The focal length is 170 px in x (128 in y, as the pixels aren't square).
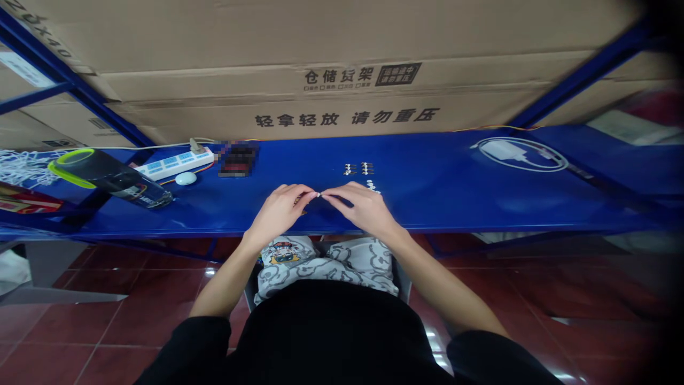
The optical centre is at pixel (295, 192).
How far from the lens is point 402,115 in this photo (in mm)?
465

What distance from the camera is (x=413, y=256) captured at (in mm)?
264

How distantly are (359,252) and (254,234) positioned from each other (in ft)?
1.22

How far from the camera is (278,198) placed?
0.901ft

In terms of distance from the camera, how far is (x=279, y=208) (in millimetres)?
269

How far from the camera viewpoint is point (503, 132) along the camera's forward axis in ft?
1.67

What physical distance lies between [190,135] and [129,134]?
173mm

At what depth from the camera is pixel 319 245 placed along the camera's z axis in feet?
2.09

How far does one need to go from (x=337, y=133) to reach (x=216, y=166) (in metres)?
0.38

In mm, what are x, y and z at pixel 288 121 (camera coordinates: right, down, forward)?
(-19, -265, 476)

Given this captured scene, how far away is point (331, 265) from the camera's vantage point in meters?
0.47

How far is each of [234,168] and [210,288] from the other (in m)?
0.36

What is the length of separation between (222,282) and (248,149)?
46.3 cm

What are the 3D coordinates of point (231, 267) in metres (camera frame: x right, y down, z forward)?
(-0.104, 0.160, 0.274)

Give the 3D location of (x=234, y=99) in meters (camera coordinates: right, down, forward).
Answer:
(-0.145, -0.297, 0.404)

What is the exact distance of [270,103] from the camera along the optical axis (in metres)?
0.42

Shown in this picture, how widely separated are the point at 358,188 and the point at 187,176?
41.8cm

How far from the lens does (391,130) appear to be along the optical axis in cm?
51.1
